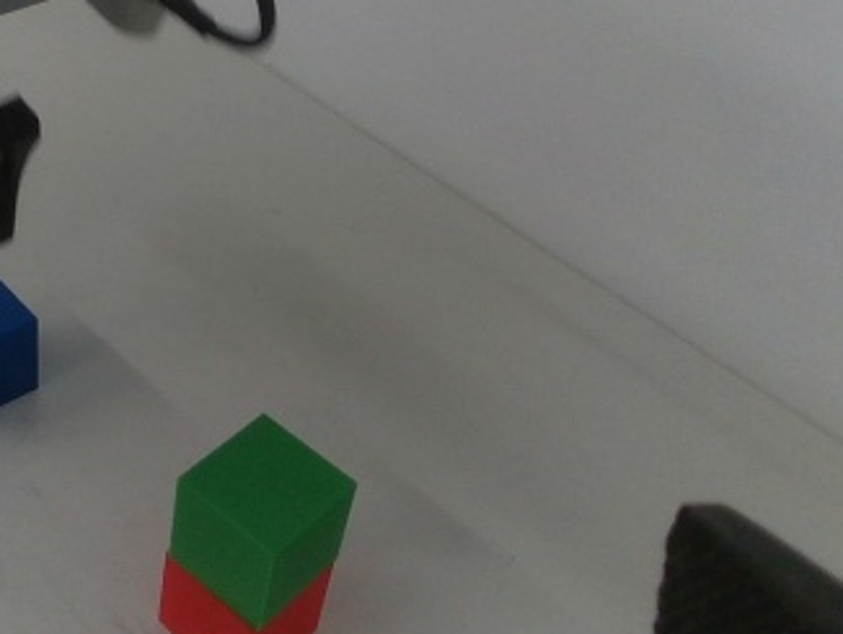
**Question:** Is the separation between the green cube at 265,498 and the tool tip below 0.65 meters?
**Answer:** yes

